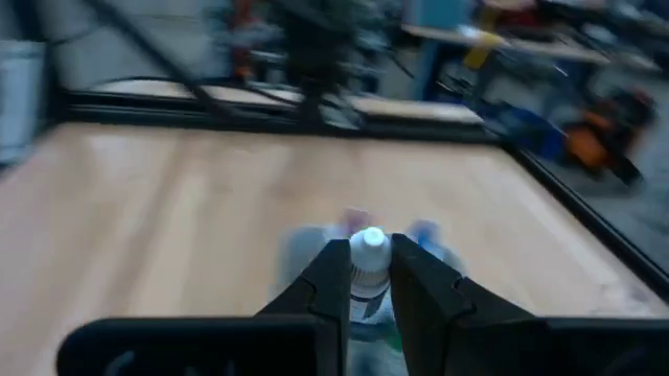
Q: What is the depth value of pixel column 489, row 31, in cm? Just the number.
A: 208.3
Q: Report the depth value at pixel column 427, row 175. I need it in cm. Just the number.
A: 51.0
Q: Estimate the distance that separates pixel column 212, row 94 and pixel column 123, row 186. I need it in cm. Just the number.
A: 18.8
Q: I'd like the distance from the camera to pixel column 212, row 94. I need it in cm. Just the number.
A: 50.2
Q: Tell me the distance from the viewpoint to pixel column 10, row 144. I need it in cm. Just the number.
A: 40.2
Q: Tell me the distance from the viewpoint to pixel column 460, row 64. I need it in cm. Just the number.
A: 222.2
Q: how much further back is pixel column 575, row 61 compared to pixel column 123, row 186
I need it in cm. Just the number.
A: 210.3
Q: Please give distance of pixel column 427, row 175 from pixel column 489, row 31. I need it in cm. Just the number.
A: 201.0
